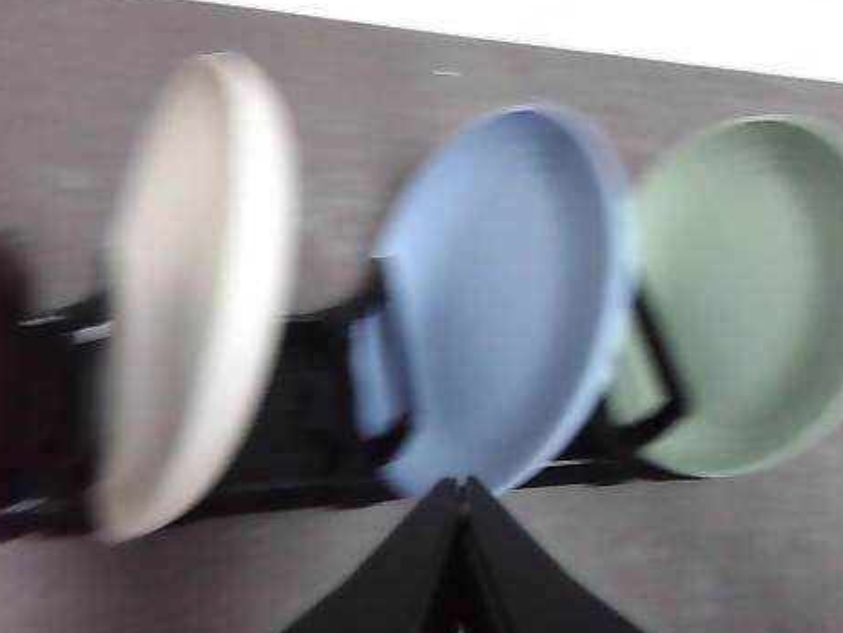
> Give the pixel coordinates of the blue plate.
x=503, y=291
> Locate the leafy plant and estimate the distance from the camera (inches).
Not in the image.
